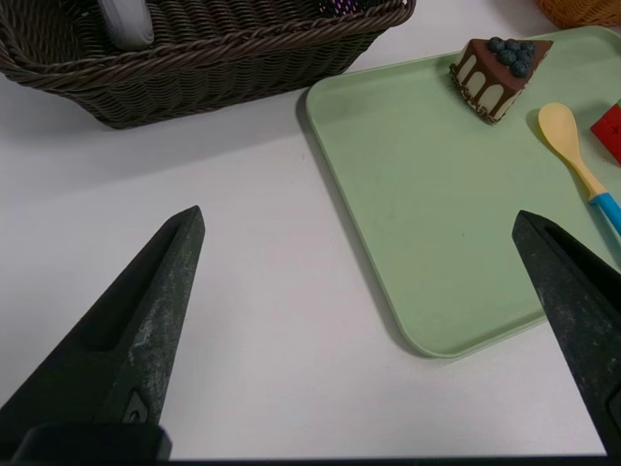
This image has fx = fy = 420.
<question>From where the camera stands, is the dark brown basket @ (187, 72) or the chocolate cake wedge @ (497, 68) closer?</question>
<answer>the dark brown basket</answer>
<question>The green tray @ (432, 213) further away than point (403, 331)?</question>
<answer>yes</answer>
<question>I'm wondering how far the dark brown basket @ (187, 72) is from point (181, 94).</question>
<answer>about 0.043 m</answer>
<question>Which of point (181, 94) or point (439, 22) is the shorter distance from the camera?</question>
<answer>point (181, 94)</answer>
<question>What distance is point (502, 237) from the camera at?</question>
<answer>about 0.349 m</answer>
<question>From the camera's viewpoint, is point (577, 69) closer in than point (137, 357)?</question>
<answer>no</answer>
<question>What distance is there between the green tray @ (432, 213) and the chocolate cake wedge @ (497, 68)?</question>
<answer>about 0.148 m</answer>
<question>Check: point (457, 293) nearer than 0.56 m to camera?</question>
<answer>yes</answer>
